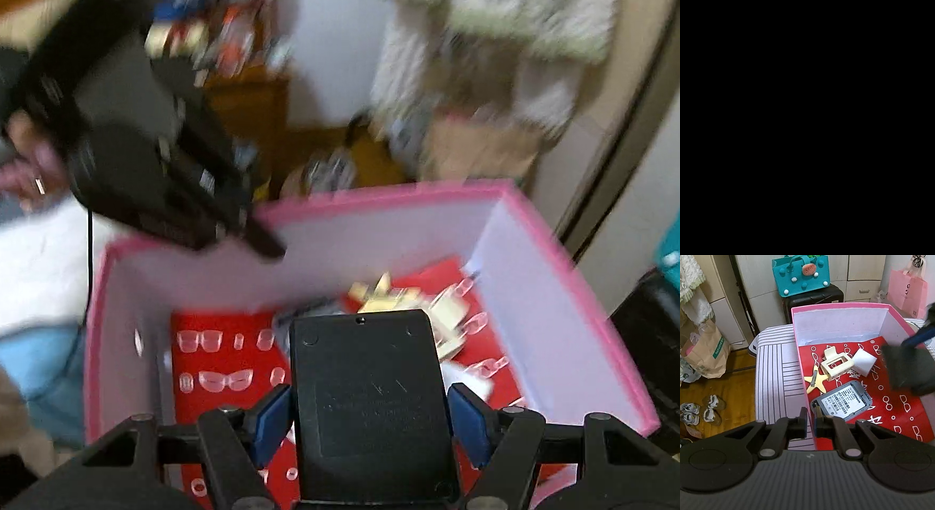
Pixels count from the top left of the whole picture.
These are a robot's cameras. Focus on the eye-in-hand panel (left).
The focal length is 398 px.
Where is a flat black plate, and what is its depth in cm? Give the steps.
Pixel: (370, 404)
Edges: (292, 413), (447, 405)
Apparent size = sqrt((447 - 292)^2 + (413 - 405)^2) = 155 px
Physical size: about 5.0 cm
Distance = focal length * physical size / apparent size = 398 * 5.0 / 155 = 12.8 cm
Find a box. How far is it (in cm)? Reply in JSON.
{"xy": [577, 308], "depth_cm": 23.4}
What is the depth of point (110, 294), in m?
0.20
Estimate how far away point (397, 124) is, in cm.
121.7
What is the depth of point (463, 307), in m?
0.32
